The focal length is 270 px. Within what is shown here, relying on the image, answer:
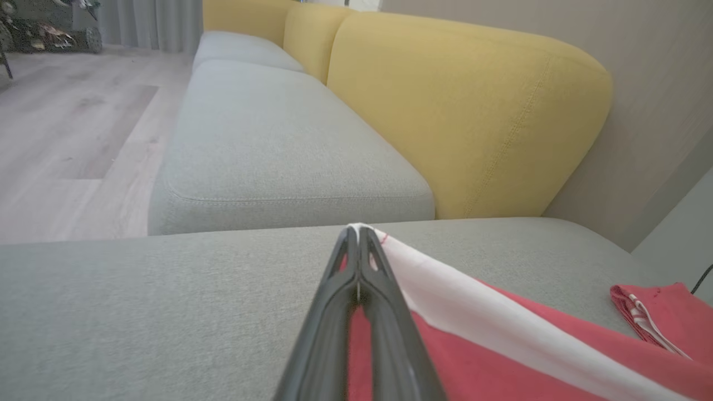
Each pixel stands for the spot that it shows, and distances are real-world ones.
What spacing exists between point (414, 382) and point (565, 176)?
2.573 feet

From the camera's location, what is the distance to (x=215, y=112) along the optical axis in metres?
0.640

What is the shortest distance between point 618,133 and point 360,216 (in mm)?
609

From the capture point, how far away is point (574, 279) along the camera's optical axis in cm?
37.4

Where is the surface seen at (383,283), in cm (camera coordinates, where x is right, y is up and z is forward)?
(0.8, -2.0, 7.7)

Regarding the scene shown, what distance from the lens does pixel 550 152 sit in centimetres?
56.0

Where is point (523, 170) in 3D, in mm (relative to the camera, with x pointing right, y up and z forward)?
(352, 88, 569)

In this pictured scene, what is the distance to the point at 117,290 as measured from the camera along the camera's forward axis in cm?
22.7

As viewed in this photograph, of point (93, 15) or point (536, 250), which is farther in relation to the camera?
point (93, 15)

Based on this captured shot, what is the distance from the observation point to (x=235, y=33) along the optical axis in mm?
2113

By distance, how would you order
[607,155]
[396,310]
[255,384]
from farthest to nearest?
[607,155] > [255,384] > [396,310]

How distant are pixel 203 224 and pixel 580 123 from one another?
2.411 ft

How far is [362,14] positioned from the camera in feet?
3.730

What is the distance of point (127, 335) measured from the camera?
0.196 meters

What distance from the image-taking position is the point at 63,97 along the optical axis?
1.336 m

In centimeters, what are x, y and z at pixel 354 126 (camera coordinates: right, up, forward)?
(-0.6, 24.7, 78.3)

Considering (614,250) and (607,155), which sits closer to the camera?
(614,250)

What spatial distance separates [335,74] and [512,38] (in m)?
0.883

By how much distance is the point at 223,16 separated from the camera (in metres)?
2.117

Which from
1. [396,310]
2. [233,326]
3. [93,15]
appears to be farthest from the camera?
[93,15]

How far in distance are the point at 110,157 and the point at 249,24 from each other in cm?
176.4

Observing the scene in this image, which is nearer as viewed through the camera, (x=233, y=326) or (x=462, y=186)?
(x=233, y=326)

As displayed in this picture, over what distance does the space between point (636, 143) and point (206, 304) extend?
0.834 metres
